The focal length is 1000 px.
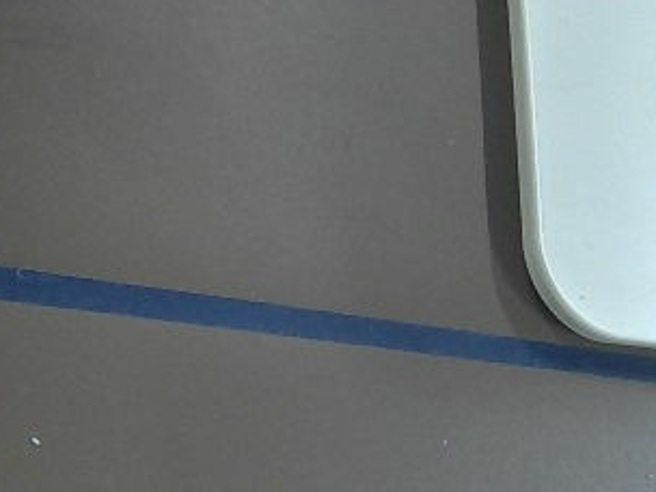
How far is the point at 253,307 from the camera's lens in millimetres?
312

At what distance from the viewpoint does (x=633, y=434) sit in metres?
0.374

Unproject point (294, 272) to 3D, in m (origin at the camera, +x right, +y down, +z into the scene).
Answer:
(-0.011, 0.009, 0.323)

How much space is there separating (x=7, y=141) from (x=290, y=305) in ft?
0.327

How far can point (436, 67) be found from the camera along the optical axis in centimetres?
37.8

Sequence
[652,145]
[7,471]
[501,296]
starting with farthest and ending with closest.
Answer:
[652,145], [501,296], [7,471]

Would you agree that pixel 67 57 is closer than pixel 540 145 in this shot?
Yes

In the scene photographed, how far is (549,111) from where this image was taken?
1.303 feet

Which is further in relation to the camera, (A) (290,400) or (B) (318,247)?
(B) (318,247)

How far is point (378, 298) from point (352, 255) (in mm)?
17

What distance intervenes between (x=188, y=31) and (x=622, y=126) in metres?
0.182

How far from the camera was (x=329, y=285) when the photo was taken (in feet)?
1.075

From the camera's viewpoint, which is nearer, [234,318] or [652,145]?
[234,318]

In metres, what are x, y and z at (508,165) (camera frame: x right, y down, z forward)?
(0.065, -0.029, 0.381)

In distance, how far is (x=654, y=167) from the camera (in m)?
0.417

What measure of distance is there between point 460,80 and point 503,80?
0.020 meters

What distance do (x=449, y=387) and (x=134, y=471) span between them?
0.377 feet

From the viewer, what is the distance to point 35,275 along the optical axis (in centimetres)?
27.9

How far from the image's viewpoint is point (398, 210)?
351mm

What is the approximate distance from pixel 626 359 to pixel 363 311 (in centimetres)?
11.3

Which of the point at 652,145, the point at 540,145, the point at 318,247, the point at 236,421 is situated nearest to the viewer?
the point at 236,421

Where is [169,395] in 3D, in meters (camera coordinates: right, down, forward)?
(-0.046, 0.044, 0.289)

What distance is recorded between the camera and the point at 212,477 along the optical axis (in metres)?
0.288
